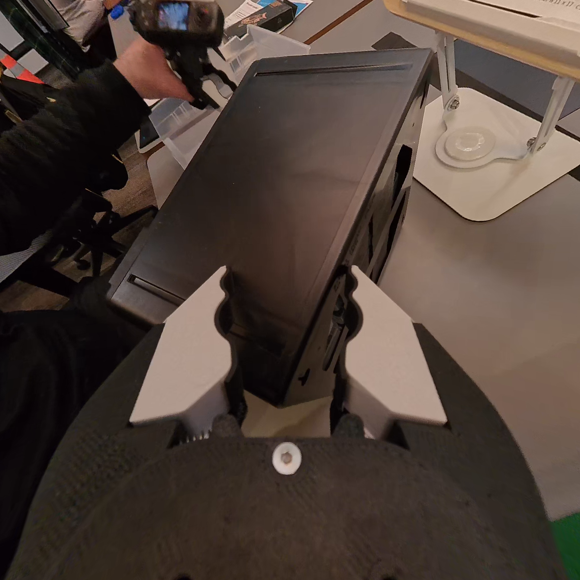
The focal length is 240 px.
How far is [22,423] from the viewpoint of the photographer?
0.273m

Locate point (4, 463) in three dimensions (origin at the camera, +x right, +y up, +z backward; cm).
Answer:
(-29.5, -17.9, -25.1)

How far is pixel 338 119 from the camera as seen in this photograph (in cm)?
16.6

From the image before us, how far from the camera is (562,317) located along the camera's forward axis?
0.866 ft

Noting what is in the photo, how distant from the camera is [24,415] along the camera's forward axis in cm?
27.6

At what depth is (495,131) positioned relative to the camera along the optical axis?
0.355m

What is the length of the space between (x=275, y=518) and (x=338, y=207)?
13.6 cm

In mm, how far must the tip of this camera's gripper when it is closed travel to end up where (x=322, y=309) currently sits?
39

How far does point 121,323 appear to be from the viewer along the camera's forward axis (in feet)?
1.497

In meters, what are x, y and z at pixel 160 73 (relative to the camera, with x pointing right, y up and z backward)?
(-0.207, 0.346, -0.389)

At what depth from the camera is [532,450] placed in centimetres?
23.7

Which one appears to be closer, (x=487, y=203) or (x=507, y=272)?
(x=507, y=272)

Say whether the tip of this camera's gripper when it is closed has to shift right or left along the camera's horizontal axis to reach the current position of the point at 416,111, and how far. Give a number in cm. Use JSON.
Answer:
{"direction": "right", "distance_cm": 9.3}

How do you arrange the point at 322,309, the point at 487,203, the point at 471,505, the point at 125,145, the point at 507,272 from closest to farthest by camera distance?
the point at 471,505
the point at 322,309
the point at 507,272
the point at 487,203
the point at 125,145

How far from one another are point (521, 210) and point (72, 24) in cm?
236.4

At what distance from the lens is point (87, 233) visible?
1217 mm

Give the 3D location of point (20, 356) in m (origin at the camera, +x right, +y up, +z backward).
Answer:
(-0.342, -0.084, -0.309)

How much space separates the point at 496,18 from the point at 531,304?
0.274 m

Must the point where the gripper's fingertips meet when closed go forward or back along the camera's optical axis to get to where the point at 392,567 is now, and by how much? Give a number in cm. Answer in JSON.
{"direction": "back", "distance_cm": 11.5}

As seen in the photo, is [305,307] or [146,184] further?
[146,184]

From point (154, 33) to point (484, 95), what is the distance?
496 mm

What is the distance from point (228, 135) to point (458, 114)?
398 millimetres

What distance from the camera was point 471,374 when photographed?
0.892ft

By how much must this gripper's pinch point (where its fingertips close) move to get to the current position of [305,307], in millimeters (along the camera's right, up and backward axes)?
(7, -24, 25)

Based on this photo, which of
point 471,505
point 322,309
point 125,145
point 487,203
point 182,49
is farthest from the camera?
point 125,145

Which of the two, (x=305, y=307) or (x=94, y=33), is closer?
(x=305, y=307)

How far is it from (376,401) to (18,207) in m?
0.563
